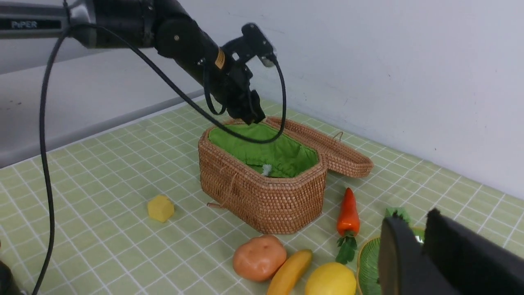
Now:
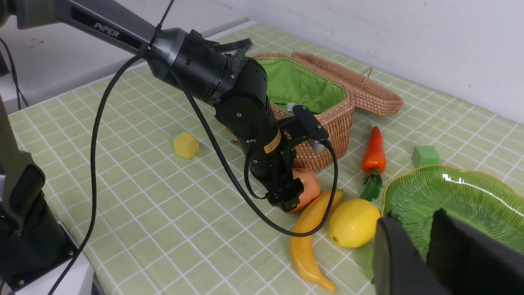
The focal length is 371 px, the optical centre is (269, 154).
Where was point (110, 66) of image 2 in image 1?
[89, 128]
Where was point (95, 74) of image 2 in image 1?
[72, 136]
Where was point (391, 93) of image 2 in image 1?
[362, 155]
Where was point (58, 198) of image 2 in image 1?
[24, 265]
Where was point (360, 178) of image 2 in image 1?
[335, 239]
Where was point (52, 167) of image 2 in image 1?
[19, 232]
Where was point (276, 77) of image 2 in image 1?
[252, 141]
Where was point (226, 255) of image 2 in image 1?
out of view
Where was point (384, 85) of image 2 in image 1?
[355, 147]
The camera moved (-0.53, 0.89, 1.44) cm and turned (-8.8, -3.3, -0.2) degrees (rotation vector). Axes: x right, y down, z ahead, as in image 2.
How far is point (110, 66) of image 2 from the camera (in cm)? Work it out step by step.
Same point in image 1: (89, 128)
Lens distortion: small
Without the rotation = (89, 128) rotated by (8.8, 3.3, 0.2) degrees = (111, 70)
Shift in y = 70 - 66 = 4 px, too small to triangulate
Depth ≈ 105.2 cm
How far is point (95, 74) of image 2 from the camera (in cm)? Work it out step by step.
Same point in image 1: (72, 136)
Lens distortion: small
Without the rotation = (72, 136) rotated by (8.8, 3.3, 0.2) degrees = (95, 79)
Shift in y = 79 - 74 = 5 px, too small to triangulate
Depth ≈ 102.8 cm
